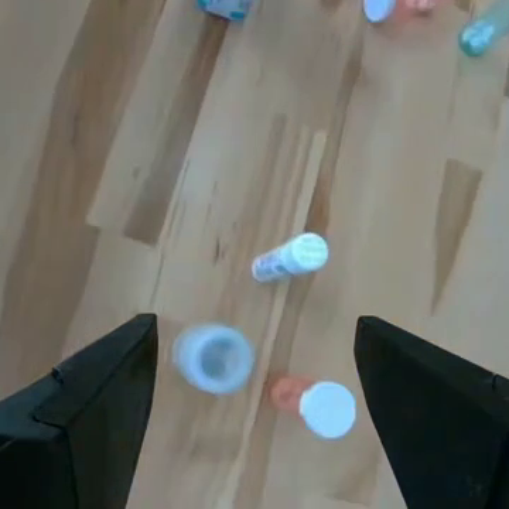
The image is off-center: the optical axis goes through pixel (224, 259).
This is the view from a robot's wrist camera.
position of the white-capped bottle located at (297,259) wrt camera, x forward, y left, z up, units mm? [223, -36, 0]
